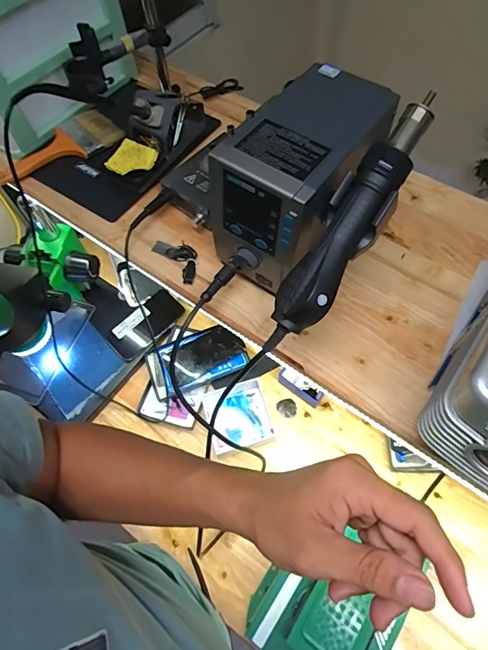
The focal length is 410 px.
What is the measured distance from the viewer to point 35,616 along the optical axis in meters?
0.217

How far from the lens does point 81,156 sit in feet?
1.902

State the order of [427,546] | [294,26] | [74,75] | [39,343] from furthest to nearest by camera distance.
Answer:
1. [294,26]
2. [39,343]
3. [74,75]
4. [427,546]

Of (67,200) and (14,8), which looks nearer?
(14,8)

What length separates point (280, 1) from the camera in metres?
1.235

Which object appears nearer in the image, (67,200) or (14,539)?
(14,539)

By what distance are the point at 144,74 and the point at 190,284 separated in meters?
0.429

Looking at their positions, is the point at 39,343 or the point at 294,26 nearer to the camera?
the point at 39,343

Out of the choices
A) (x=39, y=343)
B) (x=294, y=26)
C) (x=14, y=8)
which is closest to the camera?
(x=14, y=8)

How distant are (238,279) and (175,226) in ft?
0.401

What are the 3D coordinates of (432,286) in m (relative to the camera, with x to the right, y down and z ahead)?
(0.225, -0.046, 0.483)

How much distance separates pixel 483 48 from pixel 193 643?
6.125 ft

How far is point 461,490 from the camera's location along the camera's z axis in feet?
2.153

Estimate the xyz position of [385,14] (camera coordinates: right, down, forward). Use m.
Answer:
(0.495, -1.091, 1.367)

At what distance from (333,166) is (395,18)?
1.465 metres

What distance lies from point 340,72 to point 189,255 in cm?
26.3

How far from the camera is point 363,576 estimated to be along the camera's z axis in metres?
0.224

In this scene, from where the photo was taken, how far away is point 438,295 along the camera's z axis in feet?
1.566

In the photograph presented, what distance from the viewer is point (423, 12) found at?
1.367 meters

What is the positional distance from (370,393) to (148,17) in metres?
0.569

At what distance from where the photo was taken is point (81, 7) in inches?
20.87

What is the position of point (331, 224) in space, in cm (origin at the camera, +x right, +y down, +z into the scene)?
(8.1, -9.3, 37.2)

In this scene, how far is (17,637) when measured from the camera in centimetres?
20.6
